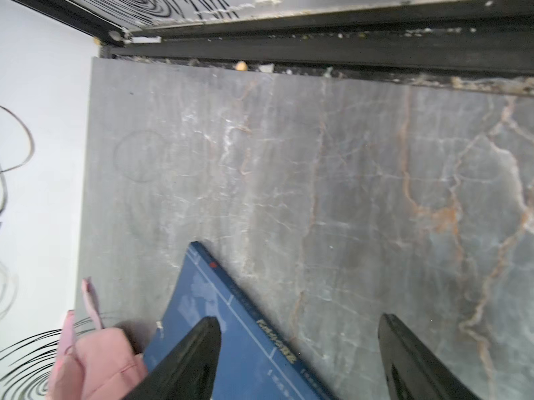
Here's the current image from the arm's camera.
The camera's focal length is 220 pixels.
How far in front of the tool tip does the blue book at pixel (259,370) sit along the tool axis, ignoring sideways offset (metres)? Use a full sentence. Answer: The blue book at pixel (259,370) lies ahead of the gripper tips, along the gripper axis, by 0.028 metres.
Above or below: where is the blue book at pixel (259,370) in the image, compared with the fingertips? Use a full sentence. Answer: The blue book at pixel (259,370) appears below the fingertips in the image.
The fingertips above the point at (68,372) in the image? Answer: Yes.
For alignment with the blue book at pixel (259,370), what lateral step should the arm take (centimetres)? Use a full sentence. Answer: The arm's lateral step to align the jaws with the blue book at pixel (259,370) is 2.5 centimetres to the left.
